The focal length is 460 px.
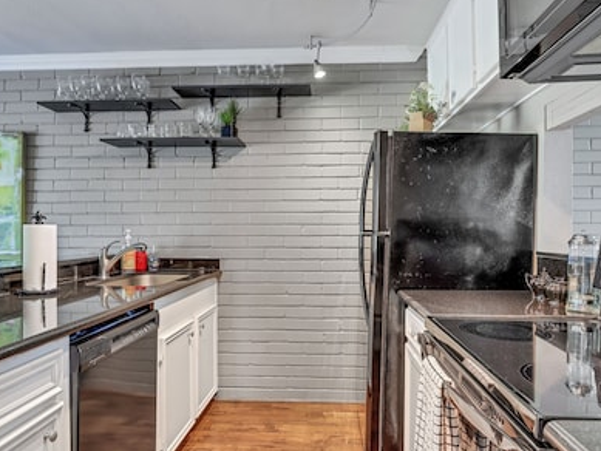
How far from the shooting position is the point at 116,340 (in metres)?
1.65

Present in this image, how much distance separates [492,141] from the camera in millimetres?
2206

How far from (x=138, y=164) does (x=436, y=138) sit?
2.18m

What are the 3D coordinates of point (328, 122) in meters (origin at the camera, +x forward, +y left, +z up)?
(3.29, -0.20, 0.72)

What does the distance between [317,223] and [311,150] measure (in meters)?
0.52

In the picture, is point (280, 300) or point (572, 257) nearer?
point (572, 257)

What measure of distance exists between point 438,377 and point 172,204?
8.38 feet

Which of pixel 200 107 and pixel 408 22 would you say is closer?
pixel 408 22

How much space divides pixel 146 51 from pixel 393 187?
86.1 inches

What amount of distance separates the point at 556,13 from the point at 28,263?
201 centimetres

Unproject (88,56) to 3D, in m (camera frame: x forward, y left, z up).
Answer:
(3.41, 1.52, 1.21)

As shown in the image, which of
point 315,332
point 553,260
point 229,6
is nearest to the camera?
point 553,260

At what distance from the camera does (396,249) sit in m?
2.22

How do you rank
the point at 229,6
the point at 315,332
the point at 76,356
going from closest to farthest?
1. the point at 76,356
2. the point at 229,6
3. the point at 315,332

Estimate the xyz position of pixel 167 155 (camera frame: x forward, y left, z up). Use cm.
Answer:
(339, 96, 50)

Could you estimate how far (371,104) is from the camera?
129 inches

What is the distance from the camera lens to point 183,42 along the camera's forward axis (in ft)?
10.5

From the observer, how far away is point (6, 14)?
2.83 metres

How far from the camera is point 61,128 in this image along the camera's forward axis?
3481mm

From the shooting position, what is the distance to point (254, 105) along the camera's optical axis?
11.0 feet

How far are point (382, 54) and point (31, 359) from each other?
286cm

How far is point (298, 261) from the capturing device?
3.30 m

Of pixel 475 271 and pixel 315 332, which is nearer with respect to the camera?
pixel 475 271
